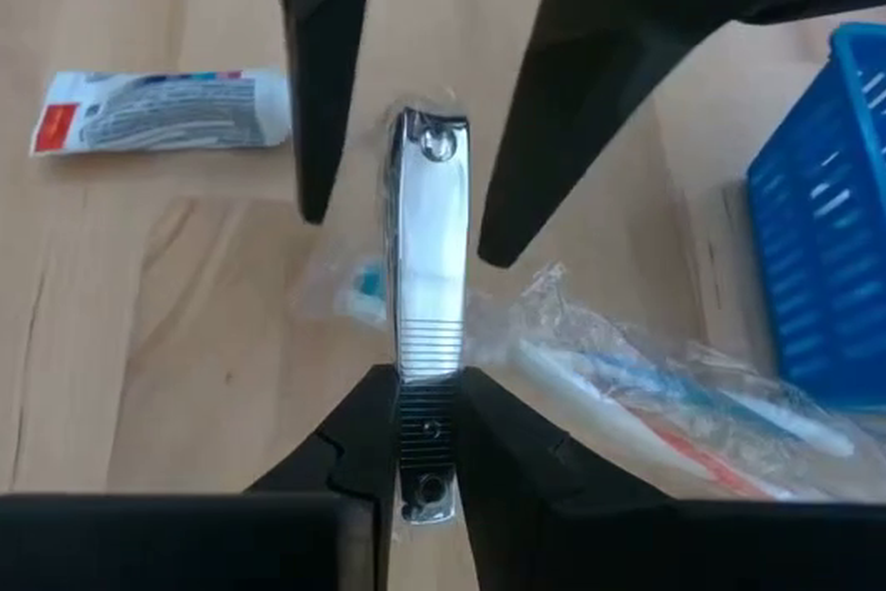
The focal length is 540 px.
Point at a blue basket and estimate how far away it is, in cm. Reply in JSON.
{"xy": [836, 165], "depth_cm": 15.1}
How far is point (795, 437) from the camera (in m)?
0.164
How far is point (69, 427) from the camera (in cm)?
15.1
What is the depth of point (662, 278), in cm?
18.5
